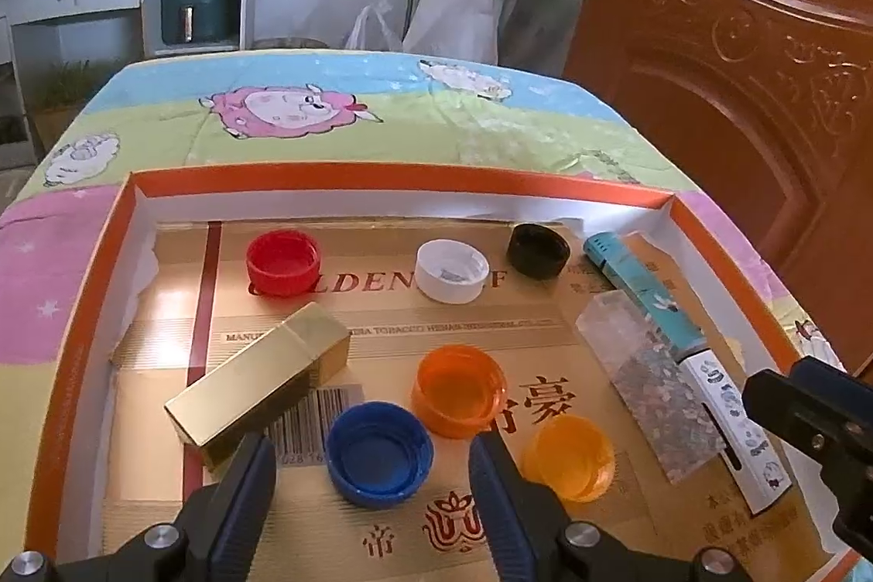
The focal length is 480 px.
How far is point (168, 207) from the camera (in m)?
0.200
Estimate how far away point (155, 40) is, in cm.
125.2
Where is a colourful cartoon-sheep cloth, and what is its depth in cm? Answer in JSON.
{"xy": [408, 123], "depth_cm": 32.3}
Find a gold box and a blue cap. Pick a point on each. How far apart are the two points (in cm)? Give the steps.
Gold box: at (265, 378), depth ≈ 13.5 cm
Blue cap: at (378, 448), depth ≈ 13.6 cm
Gap in the image plane ≈ 3.9 cm
Depth gap = 13.6 - 13.5 = 0.1 cm
Distance = √(gap in the image plane² + depth gap²) = √(3.9² + 0.1²) = 3.9 cm
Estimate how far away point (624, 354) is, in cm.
16.6
